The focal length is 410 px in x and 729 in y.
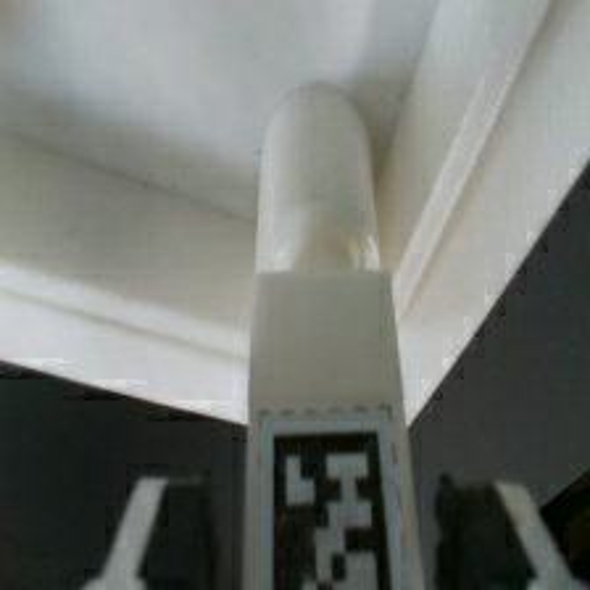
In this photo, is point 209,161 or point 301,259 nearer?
point 301,259

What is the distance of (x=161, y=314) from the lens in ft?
0.385

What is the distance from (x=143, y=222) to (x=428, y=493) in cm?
18.6

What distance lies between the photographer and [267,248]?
108mm

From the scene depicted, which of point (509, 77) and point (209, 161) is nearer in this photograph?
point (509, 77)

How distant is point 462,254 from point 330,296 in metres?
0.045

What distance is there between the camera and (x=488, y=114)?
0.088m

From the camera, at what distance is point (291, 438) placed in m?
0.070

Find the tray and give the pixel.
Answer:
[159,238]

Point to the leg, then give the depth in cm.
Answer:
(325, 291), 8.0 cm

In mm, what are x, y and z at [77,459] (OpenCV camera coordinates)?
(-116, 50, 218)

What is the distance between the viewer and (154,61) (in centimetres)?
11.4

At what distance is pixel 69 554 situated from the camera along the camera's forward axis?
280 millimetres

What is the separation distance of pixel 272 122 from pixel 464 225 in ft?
0.181

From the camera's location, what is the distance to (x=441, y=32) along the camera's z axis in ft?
0.343

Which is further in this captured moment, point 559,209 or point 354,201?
point 559,209

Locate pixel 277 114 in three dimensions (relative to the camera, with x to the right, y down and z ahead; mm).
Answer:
(-6, -28, 120)

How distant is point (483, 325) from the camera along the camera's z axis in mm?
171

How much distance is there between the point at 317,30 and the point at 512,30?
4.8 centimetres
